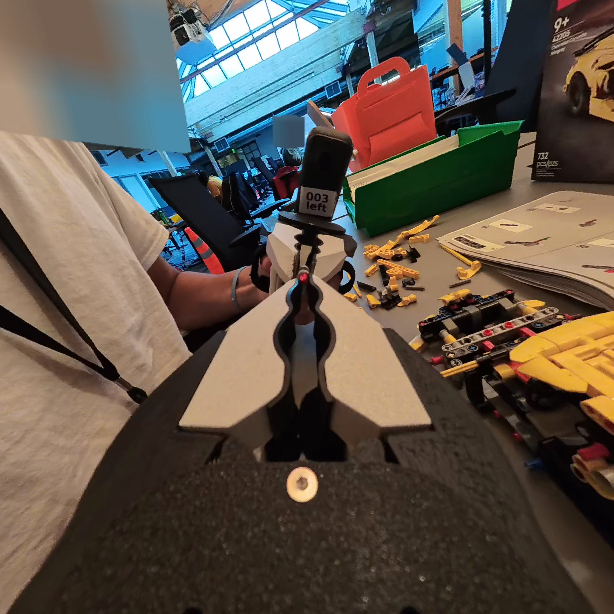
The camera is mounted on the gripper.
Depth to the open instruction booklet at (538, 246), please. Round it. around 29 centimeters
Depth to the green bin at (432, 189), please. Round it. around 47 centimeters
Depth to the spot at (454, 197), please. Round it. around 48 centimeters
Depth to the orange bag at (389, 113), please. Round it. around 87 centimeters
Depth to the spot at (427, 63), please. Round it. around 485 centimeters
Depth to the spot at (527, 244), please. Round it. around 30 centimeters
